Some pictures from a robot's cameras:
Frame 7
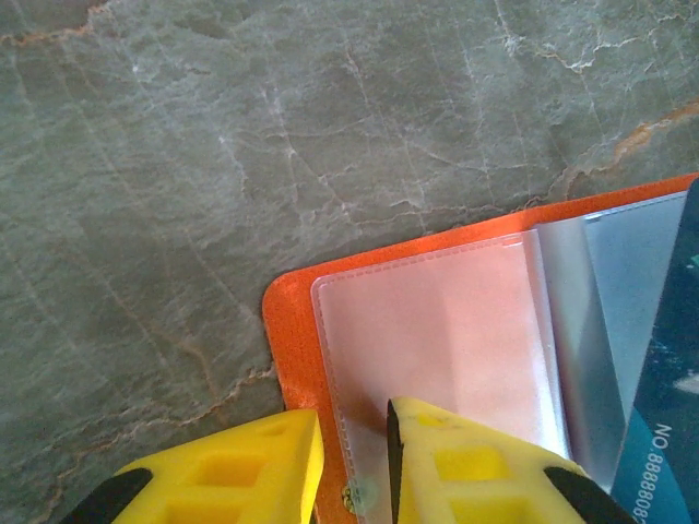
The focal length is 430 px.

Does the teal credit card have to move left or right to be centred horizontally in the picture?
left
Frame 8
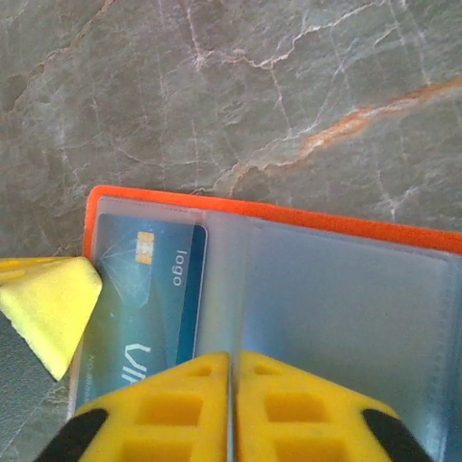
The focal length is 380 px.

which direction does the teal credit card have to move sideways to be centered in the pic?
right
